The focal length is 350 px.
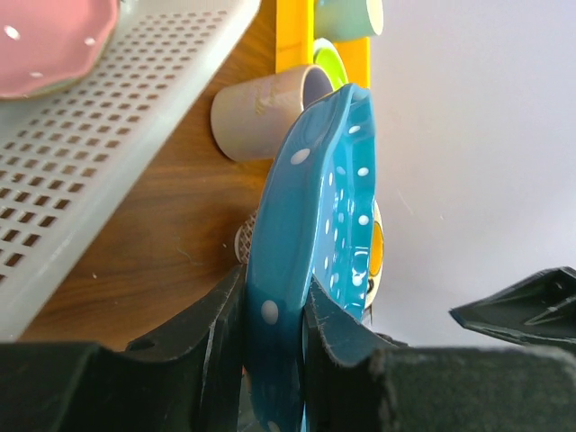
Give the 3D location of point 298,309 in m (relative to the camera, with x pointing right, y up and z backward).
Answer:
(0.001, -0.027, -0.106)

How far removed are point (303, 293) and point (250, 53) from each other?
41.4 centimetres

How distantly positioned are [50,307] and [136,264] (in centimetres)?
7.1

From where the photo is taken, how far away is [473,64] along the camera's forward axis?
0.706 metres

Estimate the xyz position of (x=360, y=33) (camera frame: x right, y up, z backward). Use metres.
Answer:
(0.108, 0.299, -0.562)

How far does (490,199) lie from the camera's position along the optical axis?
2.309 ft

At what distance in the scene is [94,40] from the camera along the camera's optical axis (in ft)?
0.746

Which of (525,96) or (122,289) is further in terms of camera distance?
(525,96)

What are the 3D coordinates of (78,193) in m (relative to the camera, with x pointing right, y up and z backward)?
(-0.104, 0.012, -0.167)

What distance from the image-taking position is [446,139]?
2.425ft

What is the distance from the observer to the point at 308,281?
0.360 feet

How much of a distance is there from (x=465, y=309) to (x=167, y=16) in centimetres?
30.4

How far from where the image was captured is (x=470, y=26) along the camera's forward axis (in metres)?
0.705

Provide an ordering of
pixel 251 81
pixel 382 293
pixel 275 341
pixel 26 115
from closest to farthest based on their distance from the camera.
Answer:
pixel 275 341 < pixel 26 115 < pixel 251 81 < pixel 382 293

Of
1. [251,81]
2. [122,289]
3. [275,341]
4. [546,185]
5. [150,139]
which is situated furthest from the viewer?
[546,185]

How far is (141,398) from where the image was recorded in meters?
0.047

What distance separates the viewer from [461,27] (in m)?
0.714

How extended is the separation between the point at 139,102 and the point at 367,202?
0.165 meters

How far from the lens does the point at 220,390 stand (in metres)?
0.082

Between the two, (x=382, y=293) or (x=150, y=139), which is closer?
(x=150, y=139)

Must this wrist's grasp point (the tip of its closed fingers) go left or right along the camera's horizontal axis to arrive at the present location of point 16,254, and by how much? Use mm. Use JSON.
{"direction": "left", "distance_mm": 112}

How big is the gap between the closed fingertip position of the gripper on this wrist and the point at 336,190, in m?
0.095

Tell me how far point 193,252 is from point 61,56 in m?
0.201

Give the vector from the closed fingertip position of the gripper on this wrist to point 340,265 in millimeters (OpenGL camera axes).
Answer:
(41, -8, -98)

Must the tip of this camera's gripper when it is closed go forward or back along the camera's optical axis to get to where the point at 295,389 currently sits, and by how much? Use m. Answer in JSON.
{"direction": "back", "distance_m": 0.041}

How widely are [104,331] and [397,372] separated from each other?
0.300m

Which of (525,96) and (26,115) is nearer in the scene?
(26,115)
